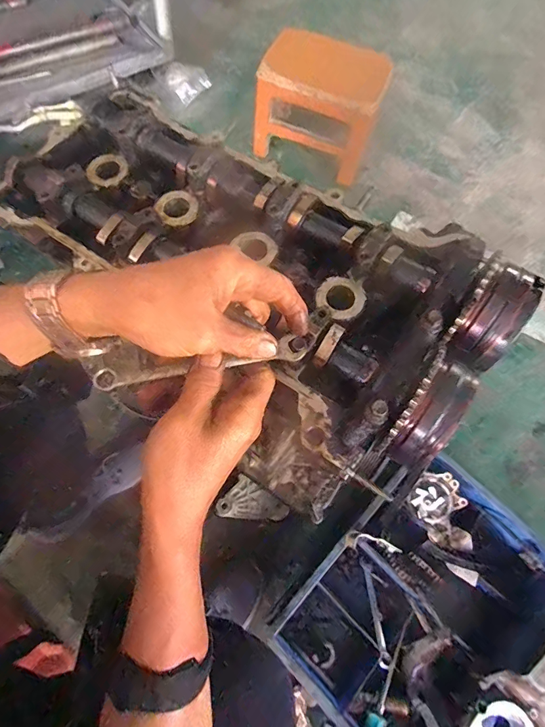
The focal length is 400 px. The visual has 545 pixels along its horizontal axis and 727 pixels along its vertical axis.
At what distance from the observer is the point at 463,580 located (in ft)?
2.195

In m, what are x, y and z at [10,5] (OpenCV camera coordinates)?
(-0.737, -1.004, 1.119)

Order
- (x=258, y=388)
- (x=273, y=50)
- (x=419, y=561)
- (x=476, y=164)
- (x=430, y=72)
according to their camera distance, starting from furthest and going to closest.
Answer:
(x=430, y=72) → (x=476, y=164) → (x=273, y=50) → (x=419, y=561) → (x=258, y=388)

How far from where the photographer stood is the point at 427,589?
0.661m

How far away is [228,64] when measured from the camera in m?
1.319

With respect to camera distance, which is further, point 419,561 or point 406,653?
point 419,561

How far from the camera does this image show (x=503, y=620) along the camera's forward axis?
61.5cm

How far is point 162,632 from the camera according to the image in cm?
24.3

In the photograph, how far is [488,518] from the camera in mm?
717

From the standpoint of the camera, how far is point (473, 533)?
2.337 ft

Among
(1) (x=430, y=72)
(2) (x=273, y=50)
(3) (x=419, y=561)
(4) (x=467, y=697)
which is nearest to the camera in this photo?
(4) (x=467, y=697)

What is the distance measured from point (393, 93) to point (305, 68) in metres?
0.408

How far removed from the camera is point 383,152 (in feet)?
3.819

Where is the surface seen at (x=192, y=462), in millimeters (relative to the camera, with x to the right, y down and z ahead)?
(-49, 60, 244)

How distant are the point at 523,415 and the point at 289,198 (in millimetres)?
800

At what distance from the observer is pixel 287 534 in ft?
2.432

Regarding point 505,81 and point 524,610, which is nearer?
point 524,610

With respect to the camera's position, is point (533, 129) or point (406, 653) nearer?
point (406, 653)

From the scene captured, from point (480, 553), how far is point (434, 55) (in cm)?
160.8

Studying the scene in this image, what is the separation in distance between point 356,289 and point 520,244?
1.018 m

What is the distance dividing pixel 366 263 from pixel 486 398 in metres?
0.740

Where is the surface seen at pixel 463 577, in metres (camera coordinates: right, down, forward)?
(0.321, 0.359, 0.670)

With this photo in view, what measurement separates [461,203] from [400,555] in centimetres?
97.0
